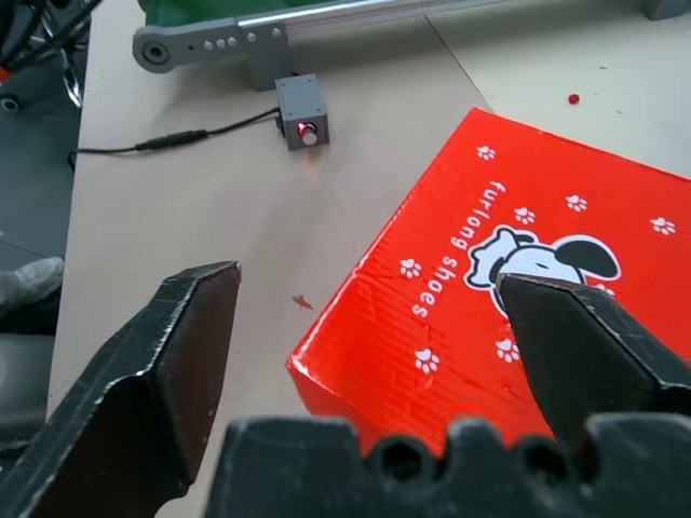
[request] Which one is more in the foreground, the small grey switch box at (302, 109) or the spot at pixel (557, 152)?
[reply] spot at pixel (557, 152)
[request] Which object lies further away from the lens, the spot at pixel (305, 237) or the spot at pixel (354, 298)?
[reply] spot at pixel (305, 237)
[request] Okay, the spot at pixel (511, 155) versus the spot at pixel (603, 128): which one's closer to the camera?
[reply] spot at pixel (511, 155)
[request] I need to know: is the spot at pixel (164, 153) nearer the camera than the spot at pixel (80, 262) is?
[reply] No
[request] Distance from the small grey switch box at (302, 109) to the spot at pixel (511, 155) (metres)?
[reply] 0.183
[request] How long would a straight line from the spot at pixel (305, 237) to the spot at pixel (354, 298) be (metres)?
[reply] 0.134
